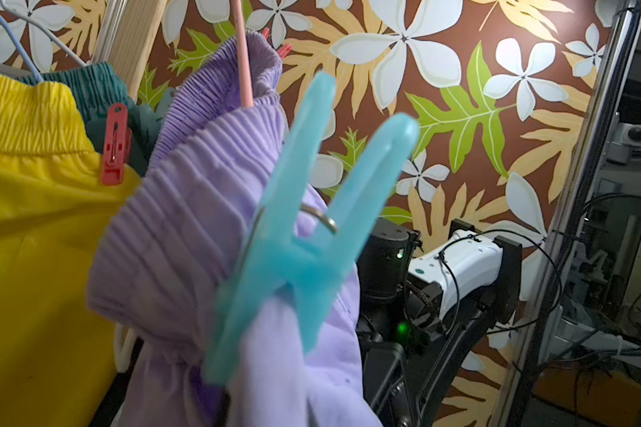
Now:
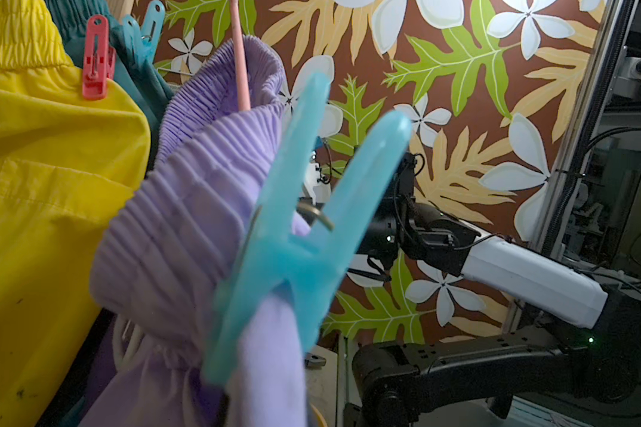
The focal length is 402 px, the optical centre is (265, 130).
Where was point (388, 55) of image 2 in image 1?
[388, 110]
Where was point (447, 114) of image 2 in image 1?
[446, 170]
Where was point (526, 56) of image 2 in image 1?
[522, 118]
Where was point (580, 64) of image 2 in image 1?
[574, 127]
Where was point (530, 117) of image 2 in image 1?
[526, 177]
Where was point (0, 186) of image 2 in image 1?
[19, 262]
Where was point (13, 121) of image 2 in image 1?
[37, 206]
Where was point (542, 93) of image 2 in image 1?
[538, 153]
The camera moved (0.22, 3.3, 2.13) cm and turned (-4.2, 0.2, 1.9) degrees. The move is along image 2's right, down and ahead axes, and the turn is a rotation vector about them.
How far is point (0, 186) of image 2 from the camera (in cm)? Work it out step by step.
Same point in image 1: (19, 262)
Lens distortion: small, but non-square pixels can throw off triangulation
Depth ≈ 22.7 cm
